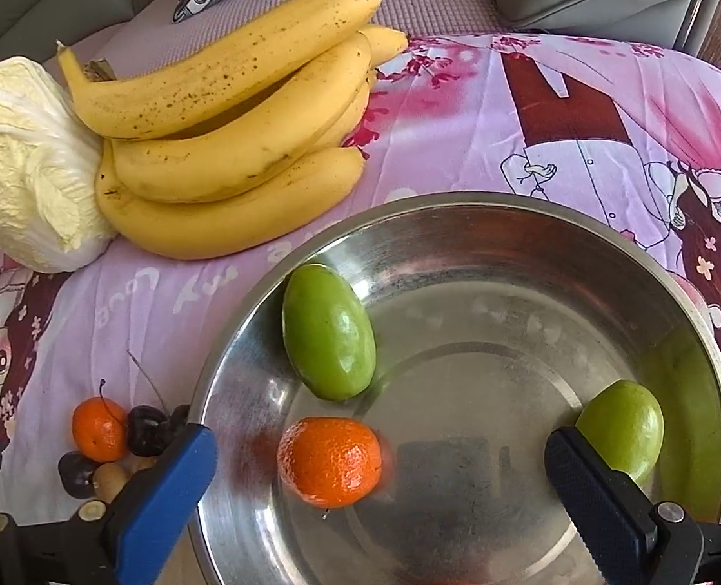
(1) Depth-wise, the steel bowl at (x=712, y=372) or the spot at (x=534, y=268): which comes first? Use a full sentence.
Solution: For the steel bowl at (x=712, y=372) versus the spot at (x=534, y=268), closer to the camera is the steel bowl at (x=712, y=372).
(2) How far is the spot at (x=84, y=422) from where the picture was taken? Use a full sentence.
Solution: The estimated depth of the spot at (x=84, y=422) from the camera is 0.168 meters.
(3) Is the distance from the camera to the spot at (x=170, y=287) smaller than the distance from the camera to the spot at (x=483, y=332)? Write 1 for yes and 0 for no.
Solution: 0
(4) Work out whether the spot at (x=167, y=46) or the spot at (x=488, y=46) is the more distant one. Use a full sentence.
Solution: Out of the spot at (x=167, y=46) and the spot at (x=488, y=46), the one further from the camera is the spot at (x=167, y=46).
